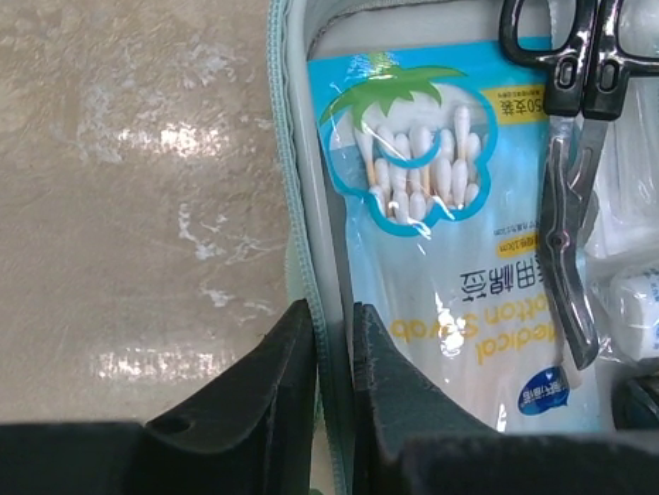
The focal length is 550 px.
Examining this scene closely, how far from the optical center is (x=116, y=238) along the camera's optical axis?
206 millimetres

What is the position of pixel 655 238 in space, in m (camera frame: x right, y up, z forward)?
(0.116, 0.003, 0.188)

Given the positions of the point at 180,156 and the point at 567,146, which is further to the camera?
the point at 180,156

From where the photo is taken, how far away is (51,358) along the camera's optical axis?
0.688 feet

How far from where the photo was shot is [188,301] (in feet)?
0.687

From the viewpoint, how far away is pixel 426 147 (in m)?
0.181

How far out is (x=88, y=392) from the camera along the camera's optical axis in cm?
21.2

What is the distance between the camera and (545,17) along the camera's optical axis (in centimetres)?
18.5

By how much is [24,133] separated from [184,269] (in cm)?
7.4

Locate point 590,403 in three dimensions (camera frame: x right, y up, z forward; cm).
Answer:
(9.7, -5.8, 20.0)

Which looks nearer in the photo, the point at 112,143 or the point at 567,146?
the point at 567,146

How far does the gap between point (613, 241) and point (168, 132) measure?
16.4cm

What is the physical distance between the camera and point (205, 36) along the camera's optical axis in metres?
0.198

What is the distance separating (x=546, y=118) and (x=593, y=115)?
15mm

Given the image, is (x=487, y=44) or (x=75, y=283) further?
(x=75, y=283)

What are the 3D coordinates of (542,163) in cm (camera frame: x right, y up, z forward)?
(7.4, 2.9, 18.5)

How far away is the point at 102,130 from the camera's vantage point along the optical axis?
7.91 inches

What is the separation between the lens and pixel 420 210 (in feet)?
0.601

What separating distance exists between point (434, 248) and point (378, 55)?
0.067 metres

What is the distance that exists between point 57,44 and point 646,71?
0.203 m

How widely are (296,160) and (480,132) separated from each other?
0.265 ft
